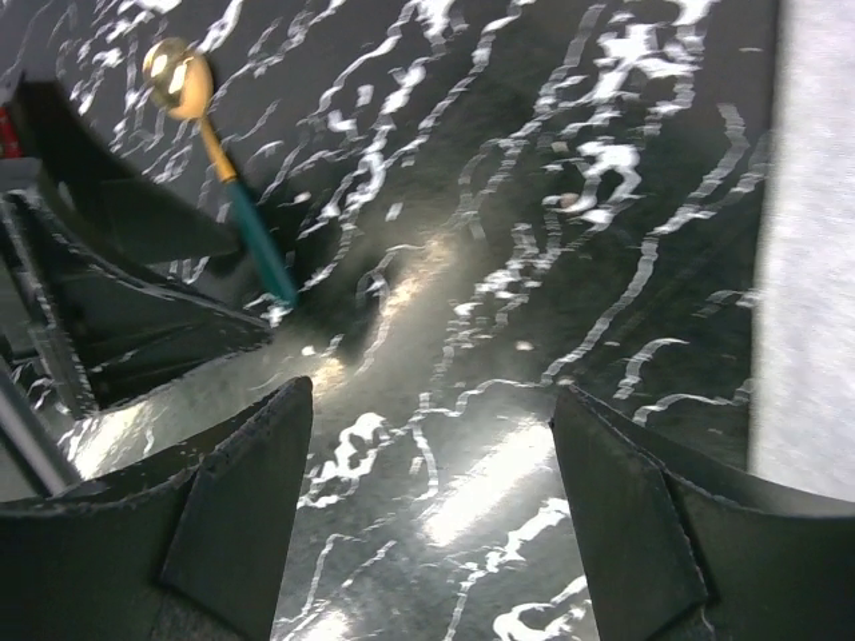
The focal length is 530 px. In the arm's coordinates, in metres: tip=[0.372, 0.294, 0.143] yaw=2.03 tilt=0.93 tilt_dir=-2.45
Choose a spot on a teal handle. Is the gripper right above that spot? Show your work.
Teal handle: at (274, 274)
Where the gripper would land: (504, 369)
Offset right in the image ≈ -0.131 m
Offset up in the image ≈ 0.055 m
Image right, in the arm's axes = (cos(yaw), sin(yaw)) = (cos(2.03), sin(2.03)) = (-0.443, 0.896)
Image up, in the arm's axes = (-sin(yaw), cos(yaw)) = (-0.896, -0.443)
Move = offset right × image right + offset up × image up = -0.131 × (-0.443, 0.896) + 0.055 × (-0.896, -0.443) = (0.009, -0.142) m
New position = tip + move = (0.372, 0.294) + (0.009, -0.142) = (0.381, 0.152) m
Length of the move = √(0.009² + (-0.142)²) = 0.142 m
Lined up (within 0.02 m)? 0.142 ≥ 0.02, so no
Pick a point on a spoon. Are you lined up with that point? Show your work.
Spoon: at (177, 72)
Where the gripper would land: (504, 369)
Offset right in the image ≈ -0.194 m
Offset up in the image ≈ 0.180 m
Image right, in the arm's axes = (cos(yaw), sin(yaw)) = (cos(2.03), sin(2.03)) = (-0.443, 0.896)
Image up, in the arm's axes = (-sin(yaw), cos(yaw)) = (-0.896, -0.443)
Move = offset right × image right + offset up × image up = -0.194 × (-0.443, 0.896) + 0.180 × (-0.896, -0.443) = (-0.075, -0.254) m
New position = tip + move = (0.372, 0.294) + (-0.075, -0.254) = (0.297, 0.040) m
Length of the move = √((-0.075)² + (-0.254)²) = 0.265 m
Lined up (within 0.02 m)? 0.265 ≥ 0.02, so no
